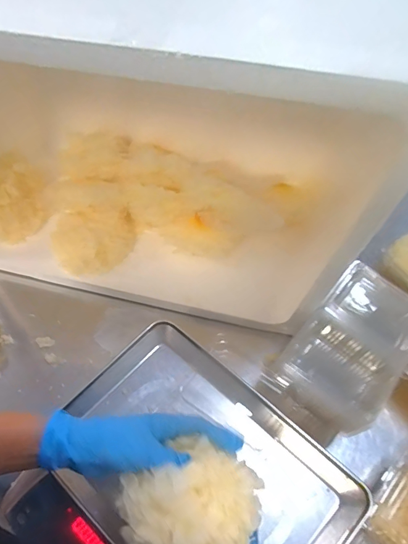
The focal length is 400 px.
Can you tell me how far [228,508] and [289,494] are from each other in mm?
133

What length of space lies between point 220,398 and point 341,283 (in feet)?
0.908

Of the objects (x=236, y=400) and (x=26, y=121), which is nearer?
(x=236, y=400)

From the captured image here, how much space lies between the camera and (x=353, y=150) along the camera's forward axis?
56.6 cm

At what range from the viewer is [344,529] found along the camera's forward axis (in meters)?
0.414

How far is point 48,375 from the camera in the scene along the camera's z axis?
586mm

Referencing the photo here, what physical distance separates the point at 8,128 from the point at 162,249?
12.91 inches

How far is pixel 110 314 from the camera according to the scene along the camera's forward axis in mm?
647

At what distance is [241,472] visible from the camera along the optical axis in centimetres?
36.4

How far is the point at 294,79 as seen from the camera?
0.352 meters

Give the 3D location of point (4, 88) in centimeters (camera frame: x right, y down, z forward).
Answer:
(-30.2, -26.4, 60.8)

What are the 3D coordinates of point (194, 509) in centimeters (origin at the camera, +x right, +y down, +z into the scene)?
(-0.9, 20.7, 32.0)

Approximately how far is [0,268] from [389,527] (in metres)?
0.684

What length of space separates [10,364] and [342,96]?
0.552 m

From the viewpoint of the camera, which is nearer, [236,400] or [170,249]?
[236,400]

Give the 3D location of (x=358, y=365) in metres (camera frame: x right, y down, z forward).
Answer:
(0.210, 0.137, 0.586)

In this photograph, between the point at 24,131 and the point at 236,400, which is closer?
the point at 236,400

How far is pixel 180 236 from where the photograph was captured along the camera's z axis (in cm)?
69.0

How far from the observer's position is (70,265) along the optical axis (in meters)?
0.647

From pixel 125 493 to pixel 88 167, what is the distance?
534 mm

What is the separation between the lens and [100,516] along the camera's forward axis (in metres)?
0.394
